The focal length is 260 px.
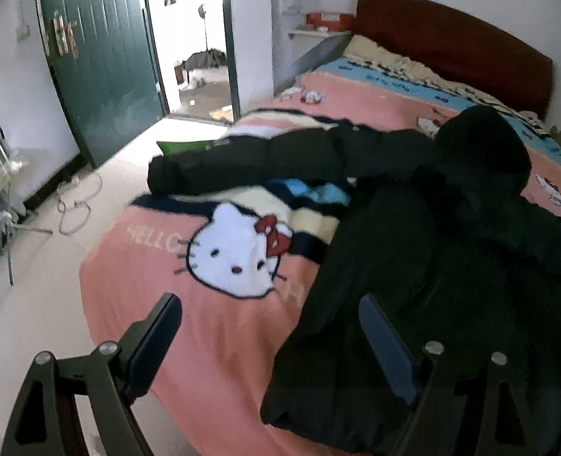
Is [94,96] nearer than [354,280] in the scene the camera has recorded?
No

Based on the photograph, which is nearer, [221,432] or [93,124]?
[221,432]

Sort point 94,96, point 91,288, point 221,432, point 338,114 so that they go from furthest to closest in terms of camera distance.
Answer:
point 94,96 → point 338,114 → point 91,288 → point 221,432

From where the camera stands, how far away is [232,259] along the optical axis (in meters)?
0.32

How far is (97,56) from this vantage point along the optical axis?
100.7 cm

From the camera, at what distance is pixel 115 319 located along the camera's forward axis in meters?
0.29

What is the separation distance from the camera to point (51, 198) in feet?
3.84

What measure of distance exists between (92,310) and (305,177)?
41.5 centimetres

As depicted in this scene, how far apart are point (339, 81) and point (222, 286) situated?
93.9 cm

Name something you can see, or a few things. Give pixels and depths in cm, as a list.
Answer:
- pink blanket [208,320]: 26.5 cm
- big black hooded coat [441,245]: 27.7 cm
- hood [482,140]: 46.2 cm
- green door [99,49]: 99.5 cm

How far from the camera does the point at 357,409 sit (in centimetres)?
15.5

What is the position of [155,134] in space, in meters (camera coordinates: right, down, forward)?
(-0.904, -0.681, 1.621)

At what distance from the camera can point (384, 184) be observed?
1.240 feet

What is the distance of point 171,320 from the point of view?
0.10 metres

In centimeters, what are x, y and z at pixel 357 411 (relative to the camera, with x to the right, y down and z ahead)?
(6.1, 14.1, 15.4)

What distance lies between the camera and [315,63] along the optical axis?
1349 millimetres

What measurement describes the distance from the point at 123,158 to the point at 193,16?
1755mm

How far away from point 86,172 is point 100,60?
0.77 metres
